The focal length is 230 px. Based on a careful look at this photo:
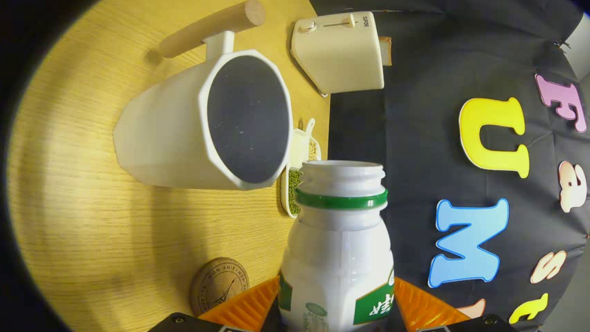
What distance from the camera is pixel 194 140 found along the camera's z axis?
8.5cm

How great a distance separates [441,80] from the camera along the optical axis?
2.105 ft

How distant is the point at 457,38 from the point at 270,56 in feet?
2.91

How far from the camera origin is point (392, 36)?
0.73m

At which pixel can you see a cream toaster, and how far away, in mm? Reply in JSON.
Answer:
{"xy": [340, 53], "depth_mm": 363}

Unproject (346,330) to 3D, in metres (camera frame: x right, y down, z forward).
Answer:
(0.019, 0.084, 0.073)

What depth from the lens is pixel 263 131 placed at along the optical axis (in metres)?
0.14

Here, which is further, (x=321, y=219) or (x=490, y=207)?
(x=490, y=207)

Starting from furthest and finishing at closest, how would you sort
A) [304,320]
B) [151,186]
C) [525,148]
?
[525,148]
[151,186]
[304,320]

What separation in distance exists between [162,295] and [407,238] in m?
0.70

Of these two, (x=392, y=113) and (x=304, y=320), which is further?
(x=392, y=113)

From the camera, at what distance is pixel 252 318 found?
0.08 metres

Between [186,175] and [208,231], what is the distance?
0.422 ft

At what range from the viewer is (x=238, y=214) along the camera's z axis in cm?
25.8

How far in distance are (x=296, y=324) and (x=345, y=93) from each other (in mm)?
800

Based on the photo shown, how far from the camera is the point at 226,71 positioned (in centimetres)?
10.8

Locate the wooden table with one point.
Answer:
(98, 221)

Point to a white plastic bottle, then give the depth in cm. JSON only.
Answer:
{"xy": [337, 262], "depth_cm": 7.9}

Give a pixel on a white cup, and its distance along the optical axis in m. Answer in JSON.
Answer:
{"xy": [205, 122], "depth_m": 0.081}

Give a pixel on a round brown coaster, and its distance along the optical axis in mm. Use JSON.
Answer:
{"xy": [220, 284], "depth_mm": 196}

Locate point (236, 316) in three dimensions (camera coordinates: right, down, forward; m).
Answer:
(-0.032, 0.080, 0.082)

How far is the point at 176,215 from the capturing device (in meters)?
0.17
